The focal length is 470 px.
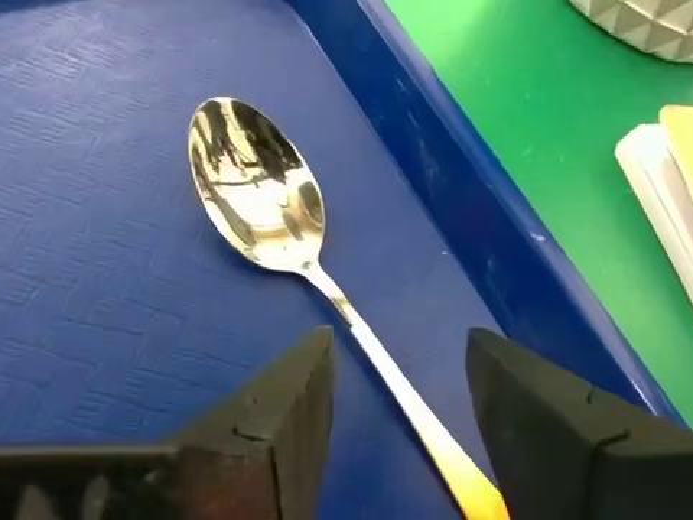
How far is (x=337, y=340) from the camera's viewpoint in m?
0.150

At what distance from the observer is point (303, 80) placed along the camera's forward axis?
190 millimetres

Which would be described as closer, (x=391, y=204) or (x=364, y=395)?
(x=364, y=395)

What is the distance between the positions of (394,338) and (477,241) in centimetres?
4.6

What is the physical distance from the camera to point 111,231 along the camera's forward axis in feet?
0.492

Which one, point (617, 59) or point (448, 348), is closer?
point (448, 348)

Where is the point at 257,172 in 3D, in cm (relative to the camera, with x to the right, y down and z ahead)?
(-2.9, -2.9, 15.5)

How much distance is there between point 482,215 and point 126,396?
12.5cm

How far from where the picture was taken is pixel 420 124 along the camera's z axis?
0.559 ft

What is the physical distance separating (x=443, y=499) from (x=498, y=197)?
9.7 cm

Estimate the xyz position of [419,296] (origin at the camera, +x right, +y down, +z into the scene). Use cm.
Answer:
(2.5, 1.3, 16.2)

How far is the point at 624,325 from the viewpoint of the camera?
178 millimetres

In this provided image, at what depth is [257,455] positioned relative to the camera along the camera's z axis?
51 millimetres

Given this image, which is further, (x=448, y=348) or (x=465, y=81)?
(x=465, y=81)

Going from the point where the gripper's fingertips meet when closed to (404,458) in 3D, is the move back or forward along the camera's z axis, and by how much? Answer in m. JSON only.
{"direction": "forward", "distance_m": 0.031}

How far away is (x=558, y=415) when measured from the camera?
0.065 meters

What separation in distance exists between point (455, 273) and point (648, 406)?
0.072 meters

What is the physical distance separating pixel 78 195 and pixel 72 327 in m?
0.044

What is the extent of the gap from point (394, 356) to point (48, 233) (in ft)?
0.376

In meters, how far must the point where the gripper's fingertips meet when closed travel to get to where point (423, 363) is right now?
0.047

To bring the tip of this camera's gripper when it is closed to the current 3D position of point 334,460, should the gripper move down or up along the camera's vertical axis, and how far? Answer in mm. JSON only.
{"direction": "down", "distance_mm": 38}

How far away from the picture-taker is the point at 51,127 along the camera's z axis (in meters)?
0.160

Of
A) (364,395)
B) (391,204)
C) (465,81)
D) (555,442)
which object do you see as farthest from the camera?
(465,81)

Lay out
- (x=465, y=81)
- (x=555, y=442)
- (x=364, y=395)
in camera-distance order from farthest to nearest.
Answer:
(x=465, y=81), (x=364, y=395), (x=555, y=442)

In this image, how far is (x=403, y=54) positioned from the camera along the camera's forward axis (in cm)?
17.1

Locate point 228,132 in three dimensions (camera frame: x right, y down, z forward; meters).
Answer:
(-0.038, -0.042, 0.154)

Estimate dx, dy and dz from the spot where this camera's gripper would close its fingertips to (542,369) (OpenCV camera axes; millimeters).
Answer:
(21, -1, -28)
